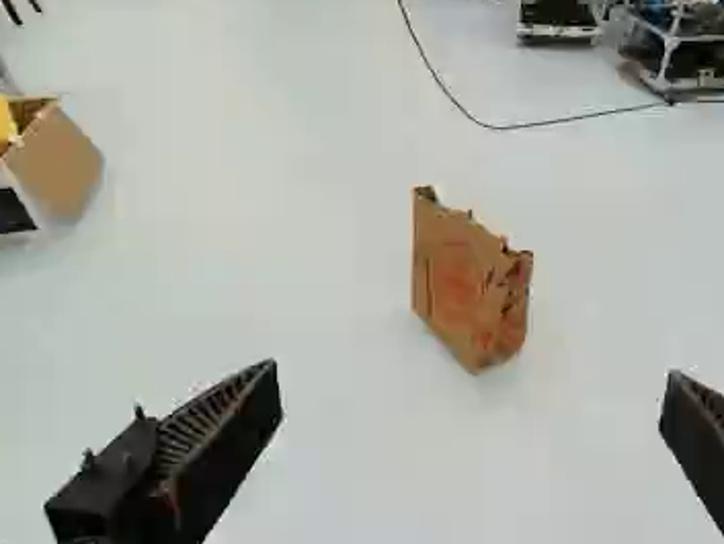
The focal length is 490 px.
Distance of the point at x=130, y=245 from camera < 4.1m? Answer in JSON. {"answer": true}
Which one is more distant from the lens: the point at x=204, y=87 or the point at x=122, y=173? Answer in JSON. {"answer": "point at x=204, y=87"}
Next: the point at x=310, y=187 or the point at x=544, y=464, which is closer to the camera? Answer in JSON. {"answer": "point at x=544, y=464"}
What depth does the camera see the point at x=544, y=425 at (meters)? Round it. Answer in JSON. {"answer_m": 1.1}
